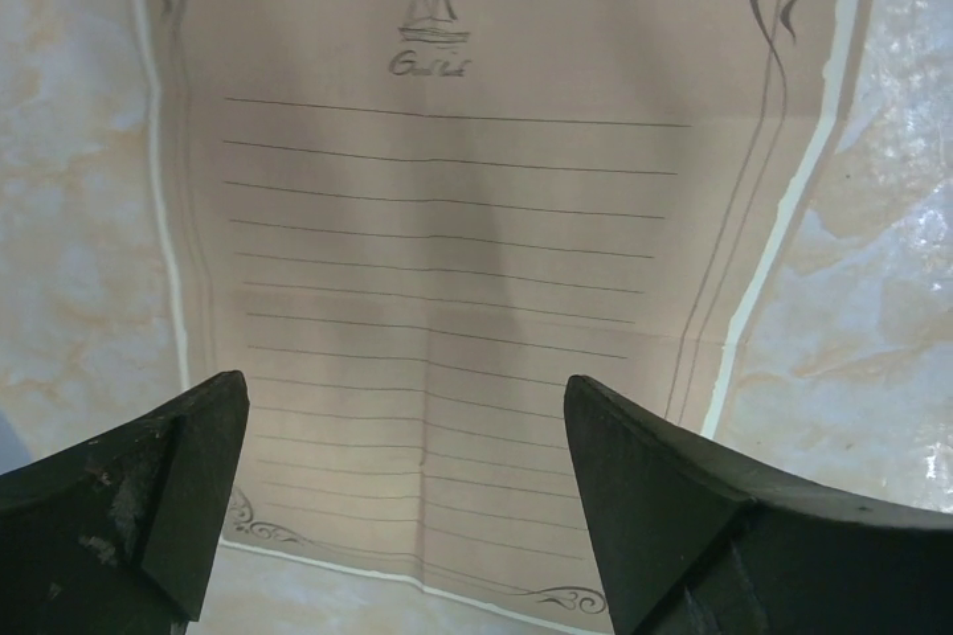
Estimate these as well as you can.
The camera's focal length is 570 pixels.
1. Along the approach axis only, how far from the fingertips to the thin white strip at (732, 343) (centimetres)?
2.1
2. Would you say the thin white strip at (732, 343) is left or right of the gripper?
right
